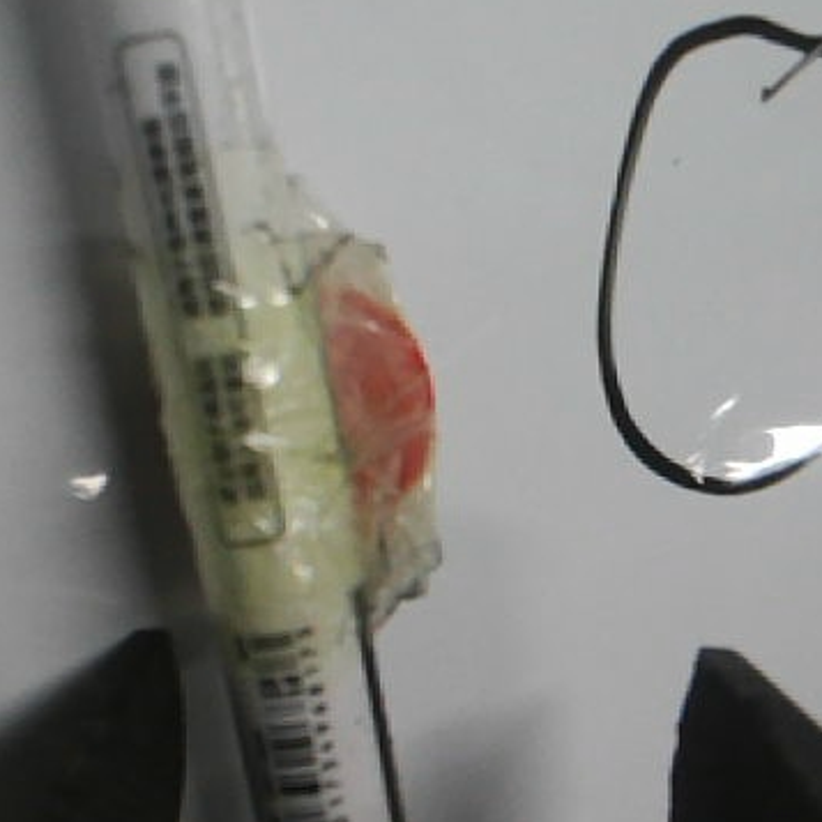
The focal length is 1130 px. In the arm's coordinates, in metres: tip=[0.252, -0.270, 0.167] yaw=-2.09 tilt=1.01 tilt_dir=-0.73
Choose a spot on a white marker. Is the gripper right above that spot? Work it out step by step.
White marker: at (270, 519)
Going straight down, the gripper lands at: (405, 746)
Offset right in the picture ≈ -0.021 m
Offset up in the picture ≈ 0.012 m
Picture right, in the arm's axes = (cos(yaw), sin(yaw)) = (cos(-2.09), sin(-2.09)) = (-0.496, -0.868)
Picture up, in the arm's axes = (-sin(yaw), cos(yaw)) = (0.868, -0.496)
Move = offset right × picture right + offset up × picture up = -0.021 × (-0.496, -0.868) + 0.012 × (0.868, -0.496) = (0.021, 0.012) m
Goal = tip + move = (0.252, -0.270) + (0.021, 0.012) = (0.273, -0.258) m
Distance to move = √(0.021² + 0.012²) = 0.024 m
Lined up (within 0.02 m)? 0.024 ≥ 0.02, so no
